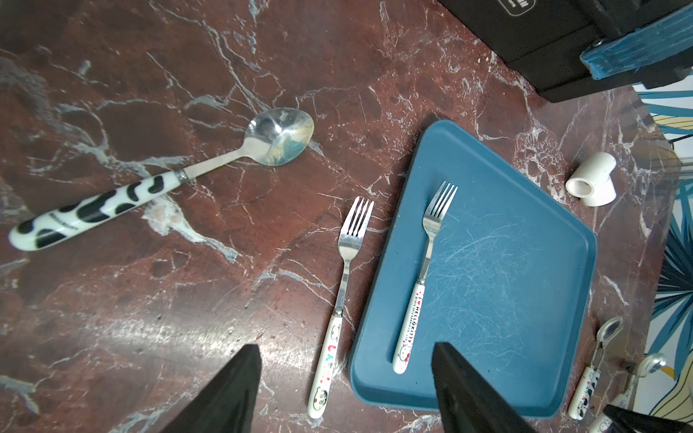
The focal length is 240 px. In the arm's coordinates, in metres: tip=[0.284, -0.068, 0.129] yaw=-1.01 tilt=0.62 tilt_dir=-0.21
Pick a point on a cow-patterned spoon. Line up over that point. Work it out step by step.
Cow-patterned spoon: pixel (280, 130)
Going straight down, the gripper lands at: (283, 277)
Error right in the image ≈ -0.007 m
Error up in the image ≈ 0.102 m
Image right, in the arm's axes = (cos(yaw), sin(yaw)) = (cos(-1.01), sin(-1.01)) = (0.532, -0.847)
Image up, in the arm's axes = (-sin(yaw), cos(yaw)) = (0.847, 0.532)
Move = error right · image right + error up · image up = -0.007 · (0.532, -0.847) + 0.102 · (0.847, 0.532) = (0.083, 0.060) m
Goal = tip + move = (0.284, -0.068) + (0.083, 0.060) = (0.367, -0.008) m
Length of the move = √(0.083² + 0.060²) = 0.102 m
Lined up already (within 0.02 m)? 0.102 ≥ 0.02, so no
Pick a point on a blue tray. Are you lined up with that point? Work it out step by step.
Blue tray: pixel (509, 280)
Going straight down, the gripper lands at: (283, 277)
Error right in the image ≈ 0.278 m
Error up in the image ≈ -0.034 m
Image right, in the arm's axes = (cos(yaw), sin(yaw)) = (cos(-1.01), sin(-1.01)) = (0.532, -0.847)
Image up, in the arm's axes = (-sin(yaw), cos(yaw)) = (0.847, 0.532)
Move = error right · image right + error up · image up = 0.278 · (0.532, -0.847) + (-0.034) · (0.847, 0.532) = (0.119, -0.254) m
Goal = tip + move = (0.284, -0.068) + (0.119, -0.254) = (0.403, -0.322) m
Length of the move = √(0.119² + (-0.254)²) = 0.280 m
Lined up (within 0.02 m)? 0.280 ≥ 0.02, so no
